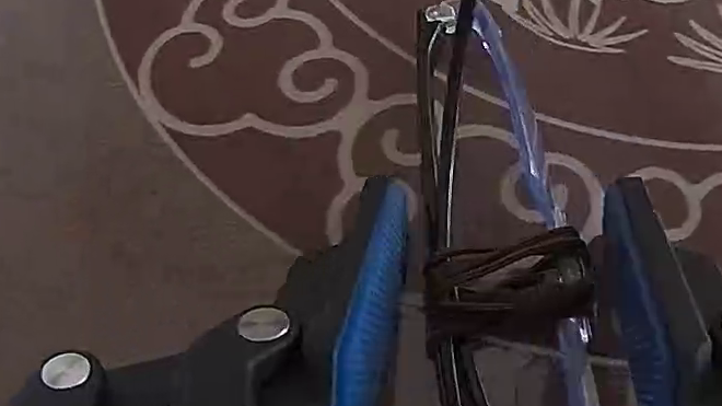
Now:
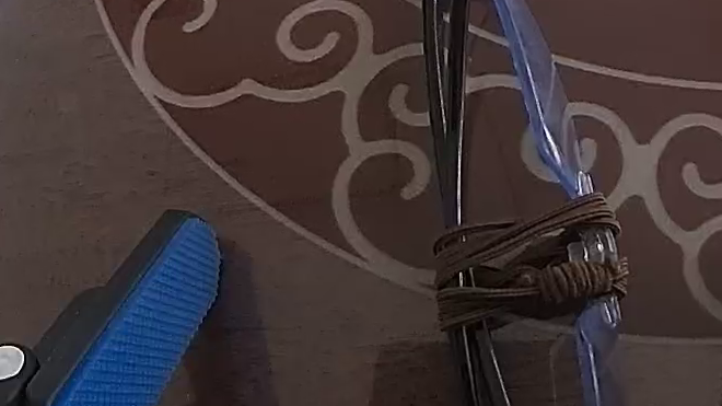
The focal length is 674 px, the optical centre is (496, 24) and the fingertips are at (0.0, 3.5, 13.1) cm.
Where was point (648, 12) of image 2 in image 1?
[615, 79]
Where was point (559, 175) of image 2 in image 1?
[540, 214]
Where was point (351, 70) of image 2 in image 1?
[348, 113]
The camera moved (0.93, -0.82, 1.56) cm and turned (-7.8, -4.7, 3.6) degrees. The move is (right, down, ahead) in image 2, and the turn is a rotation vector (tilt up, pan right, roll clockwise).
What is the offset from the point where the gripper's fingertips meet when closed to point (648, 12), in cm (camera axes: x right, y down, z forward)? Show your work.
In image 1: (615, 79)
Lens distortion: small
With the camera's turn undone = (615, 79) rotated by (7.8, 4.7, -3.6) degrees = (673, -22)
Disparity in y = -22 - 12 = -34 px
Pixels from centre = -22 - 24 = -46 px
Depth = (focal length × move down - pixels from centre × move ahead) / disparity = (674 × (-0.82) - (-46) × 1.56) / (-34) = (-552.68 - (-71.76)) / (-34) = -480.92 / (-34) = 14.1 cm
Right of the camera = (x - centre x) × depth / focal length = (648 - 496) × 14.1 / 674 = 3.2 cm
Down from the camera = (y - centre y) × depth / focal length = (12 - 24) × 14.1 / 674 = -0.3 cm
From the fingertips = (right, down, depth) - fingertips = (3.2, -0.3, 14.1) - (0.0, 3.5, 13.1) = (3.2, -3.8, 1.0) cm
Between the fingers? no
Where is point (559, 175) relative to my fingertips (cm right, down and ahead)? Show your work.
In image 1: (540, 214)
Lens distortion: small
With the camera's turn undone = (540, 214) rotated by (7.8, 4.7, -3.6) degrees = (603, 115)
Disparity in y = 115 - 175 = -60 px
Pixels from centre = 115 - 24 = 91 px
Depth = (focal length × move down - pixels from centre × move ahead) / disparity = (674 × (-0.82) - 91 × 1.56) / (-60) = (-552.68 - 141.96) / (-60) = -694.64 / (-60) = 11.6 cm
Right of the camera = (x - centre x) × depth / focal length = (559 - 496) × 11.6 / 674 = 1.1 cm
Down from the camera = (y - centre y) × depth / focal length = (175 - 24) × 11.6 / 674 = 2.6 cm
From the fingertips = (right, down, depth) - fingertips = (1.1, 2.6, 11.6) - (0.0, 3.5, 13.1) = (1.1, -0.9, -1.5) cm
Between the fingers? maybe
